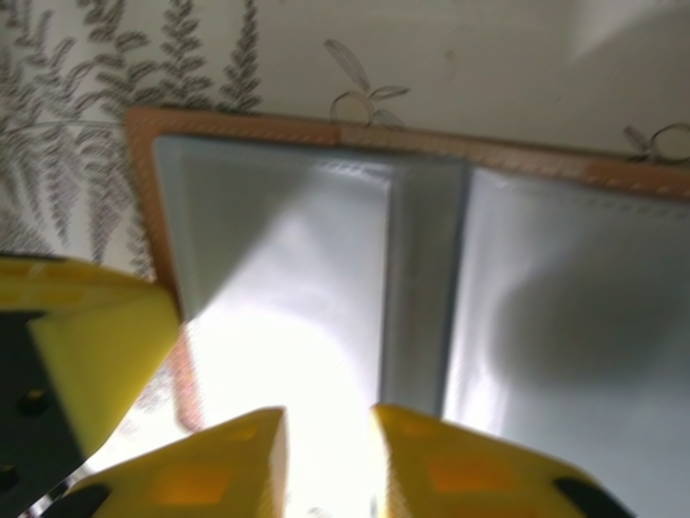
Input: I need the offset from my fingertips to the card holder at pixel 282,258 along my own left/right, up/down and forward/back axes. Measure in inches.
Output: 0.4 left; 1.0 up; 0.9 forward
